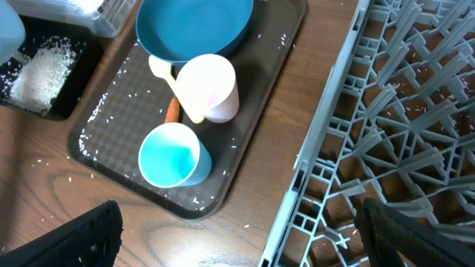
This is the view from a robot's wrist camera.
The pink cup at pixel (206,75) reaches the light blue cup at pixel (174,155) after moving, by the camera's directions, 1.8 in to the left, 4.4 in down and 0.3 in forward.
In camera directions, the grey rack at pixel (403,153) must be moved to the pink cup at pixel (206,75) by 9.6 in to the left, 4.1 in up and 1.7 in forward.
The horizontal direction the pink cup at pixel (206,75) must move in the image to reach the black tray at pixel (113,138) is left.
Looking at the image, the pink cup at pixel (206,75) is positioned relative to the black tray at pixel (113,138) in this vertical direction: up.
